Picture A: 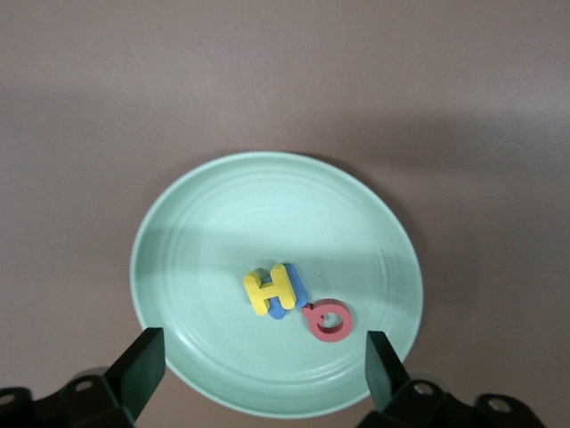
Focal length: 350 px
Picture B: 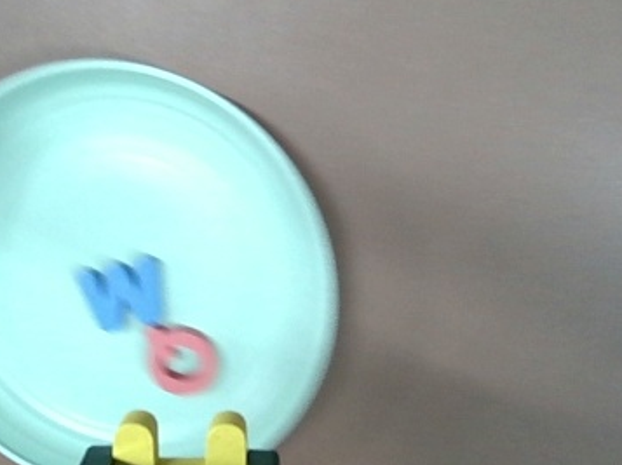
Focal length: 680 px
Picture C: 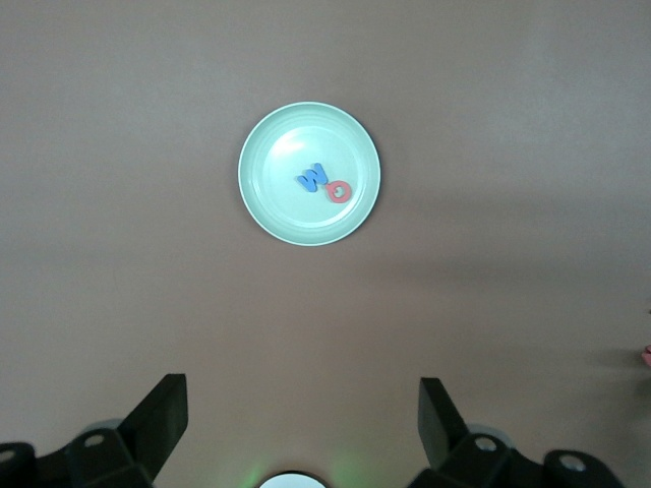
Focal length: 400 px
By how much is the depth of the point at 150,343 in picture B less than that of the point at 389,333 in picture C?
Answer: 32.6 centimeters
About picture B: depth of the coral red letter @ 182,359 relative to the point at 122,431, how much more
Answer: About 17.0 centimeters
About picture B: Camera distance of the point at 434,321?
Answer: About 31.0 centimeters
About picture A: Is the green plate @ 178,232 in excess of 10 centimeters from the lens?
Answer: Yes
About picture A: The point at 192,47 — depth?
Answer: About 22.0 centimeters
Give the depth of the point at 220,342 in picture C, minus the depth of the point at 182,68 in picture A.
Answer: 42.0 centimeters
